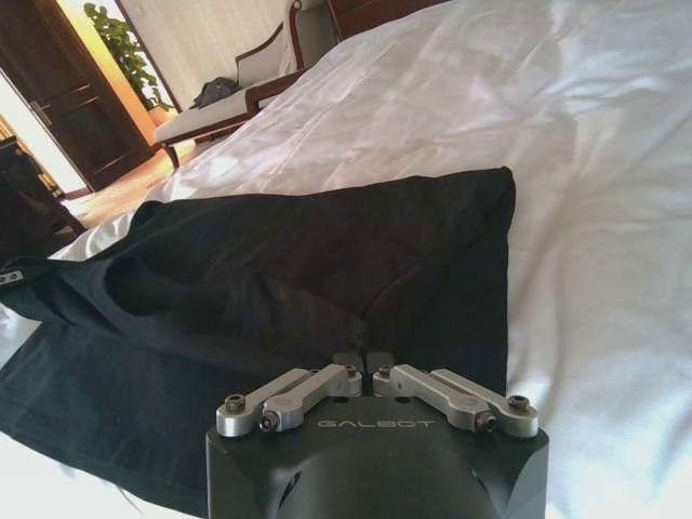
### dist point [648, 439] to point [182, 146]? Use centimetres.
Estimated: 469cm.

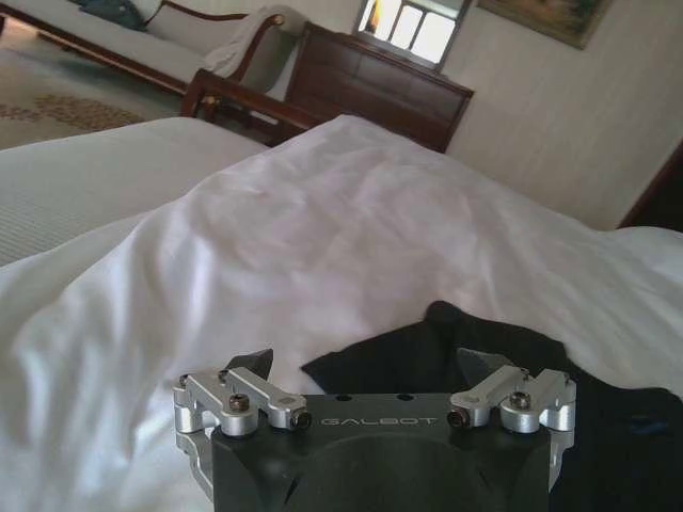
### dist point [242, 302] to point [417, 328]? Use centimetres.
Estimated: 15cm.

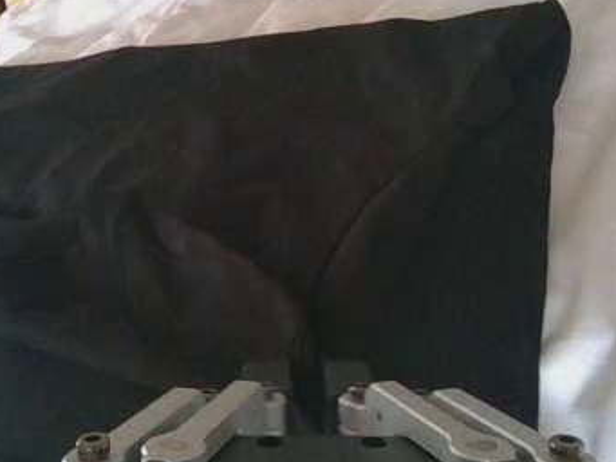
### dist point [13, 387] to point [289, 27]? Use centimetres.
Estimated: 33cm.

